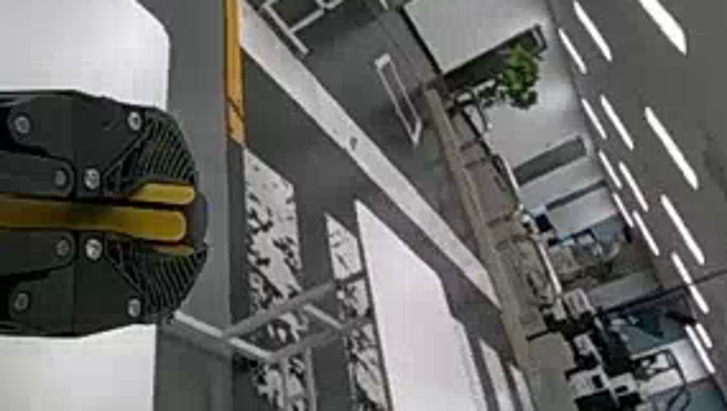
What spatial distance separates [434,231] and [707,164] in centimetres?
282.5

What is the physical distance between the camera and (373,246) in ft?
4.937

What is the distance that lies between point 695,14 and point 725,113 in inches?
35.18

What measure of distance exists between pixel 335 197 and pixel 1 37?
2.781m

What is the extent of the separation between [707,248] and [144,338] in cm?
795.1

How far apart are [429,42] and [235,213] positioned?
22.079 ft

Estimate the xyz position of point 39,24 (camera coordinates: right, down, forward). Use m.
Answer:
(-0.427, -0.239, 0.737)

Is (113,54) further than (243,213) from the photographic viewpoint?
No

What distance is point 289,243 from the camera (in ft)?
8.785

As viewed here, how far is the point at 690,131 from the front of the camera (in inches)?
219.04

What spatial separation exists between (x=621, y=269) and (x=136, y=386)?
37.582 feet

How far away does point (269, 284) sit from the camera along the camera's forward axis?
235.5 centimetres

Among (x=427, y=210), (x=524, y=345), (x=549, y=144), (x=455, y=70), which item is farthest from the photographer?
(x=549, y=144)

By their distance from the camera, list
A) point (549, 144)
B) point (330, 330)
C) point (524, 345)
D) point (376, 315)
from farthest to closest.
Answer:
point (549, 144) > point (524, 345) > point (330, 330) > point (376, 315)

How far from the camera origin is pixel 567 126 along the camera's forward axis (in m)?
9.305

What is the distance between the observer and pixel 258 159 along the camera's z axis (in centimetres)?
276.6

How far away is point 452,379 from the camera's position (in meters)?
1.589

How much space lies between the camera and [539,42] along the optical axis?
8.567 meters

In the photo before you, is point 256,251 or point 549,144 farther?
point 549,144

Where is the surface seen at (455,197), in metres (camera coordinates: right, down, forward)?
(1.173, -0.095, 7.060)

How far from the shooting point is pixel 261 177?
2705 millimetres

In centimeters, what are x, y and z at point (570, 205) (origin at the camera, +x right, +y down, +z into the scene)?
(383.9, 0.3, 1019.9)

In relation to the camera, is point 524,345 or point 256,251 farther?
point 524,345
